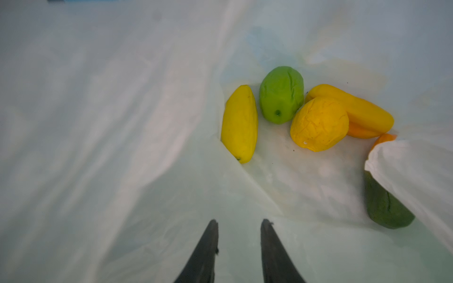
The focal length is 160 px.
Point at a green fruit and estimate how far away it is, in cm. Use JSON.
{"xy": [282, 85], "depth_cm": 23.0}
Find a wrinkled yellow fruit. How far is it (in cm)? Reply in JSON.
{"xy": [320, 126], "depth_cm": 20.3}
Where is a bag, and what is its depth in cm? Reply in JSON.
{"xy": [121, 76], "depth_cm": 32.6}
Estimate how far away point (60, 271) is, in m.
0.172
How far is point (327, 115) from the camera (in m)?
0.202
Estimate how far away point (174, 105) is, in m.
0.292
